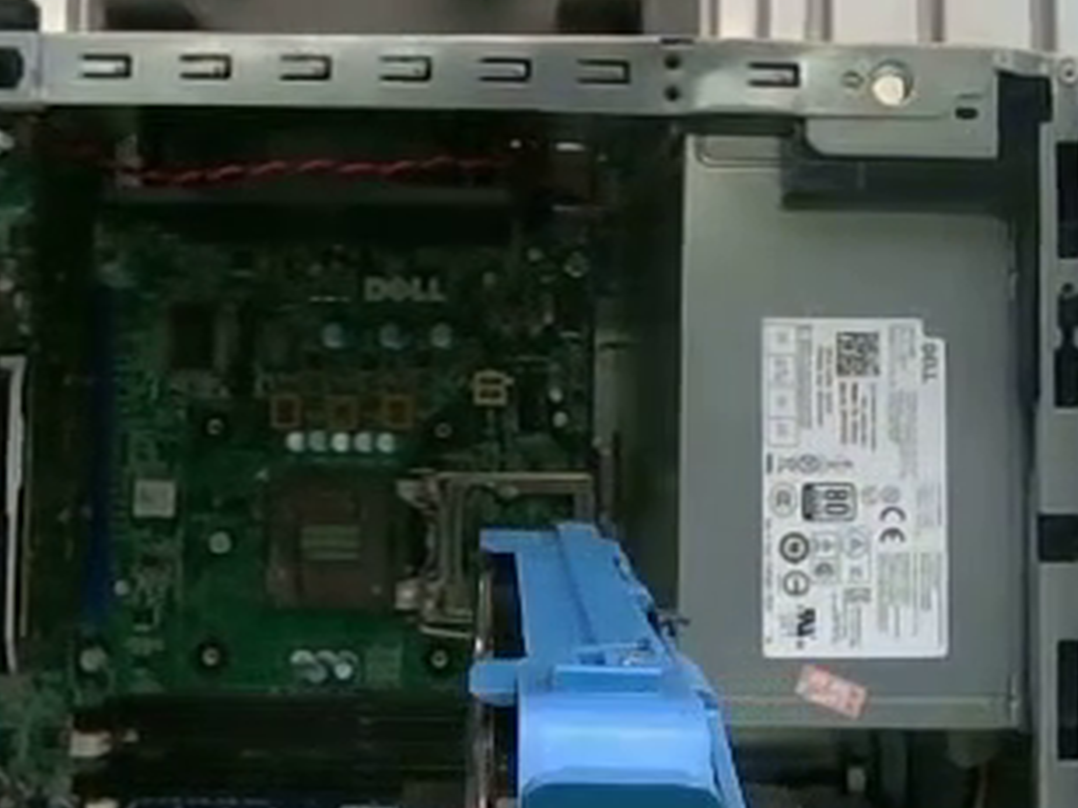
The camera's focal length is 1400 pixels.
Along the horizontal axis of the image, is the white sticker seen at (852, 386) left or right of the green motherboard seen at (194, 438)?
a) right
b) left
a) right
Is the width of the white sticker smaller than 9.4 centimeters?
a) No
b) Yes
b) Yes
